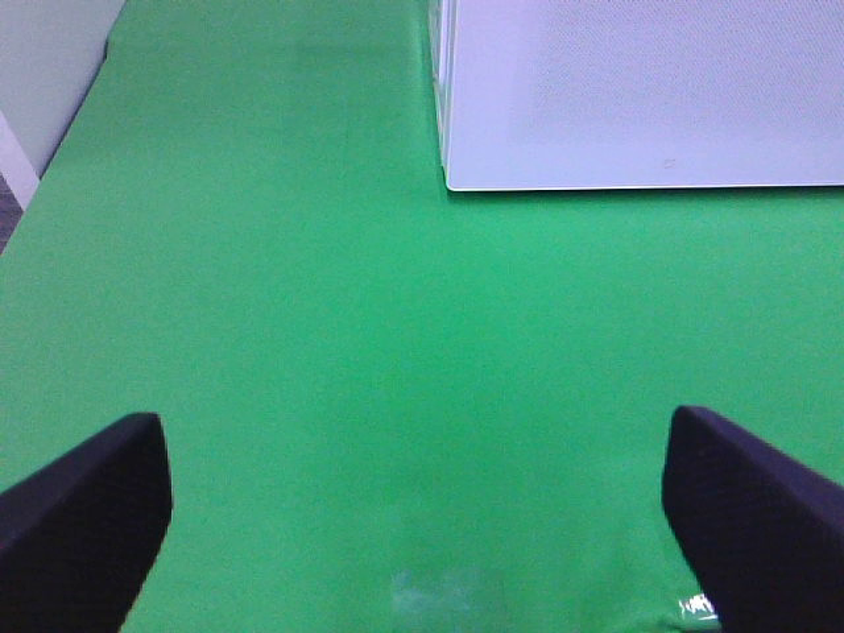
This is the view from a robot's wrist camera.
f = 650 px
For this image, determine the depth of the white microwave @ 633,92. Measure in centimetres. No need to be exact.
About 49cm.
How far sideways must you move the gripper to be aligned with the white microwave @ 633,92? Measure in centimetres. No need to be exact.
17cm to the right.
